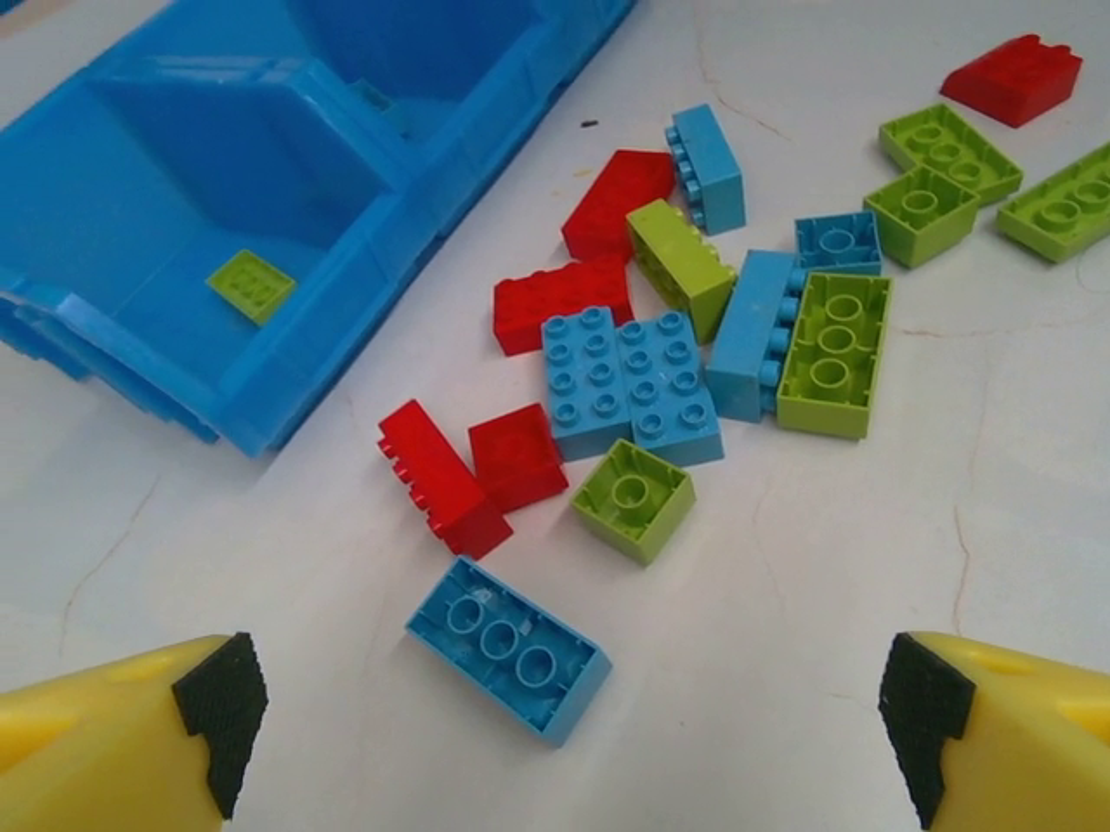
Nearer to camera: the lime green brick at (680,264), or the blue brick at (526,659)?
blue brick

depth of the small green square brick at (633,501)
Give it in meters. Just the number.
0.251

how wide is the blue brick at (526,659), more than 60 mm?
no

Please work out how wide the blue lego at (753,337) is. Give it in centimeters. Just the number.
2.5

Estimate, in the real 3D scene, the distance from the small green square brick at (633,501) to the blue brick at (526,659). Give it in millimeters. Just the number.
69

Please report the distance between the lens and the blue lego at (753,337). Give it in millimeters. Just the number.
254

